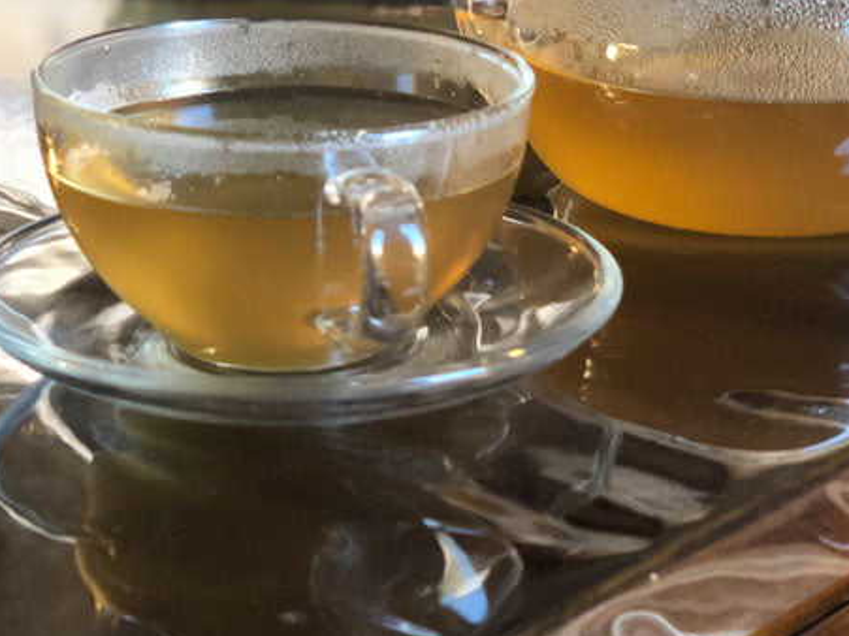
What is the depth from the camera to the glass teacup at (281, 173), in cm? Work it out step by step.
Edge pixels: (36, 138), (527, 138)
Actual span across the view ≈ 9.3 cm
Span in the image = 527 - 36 = 491 px
Focal length ≈ 1720 px
Depth = focal length * actual span / span in the image = 1720 * 9.3 / 491 = 32.6 cm
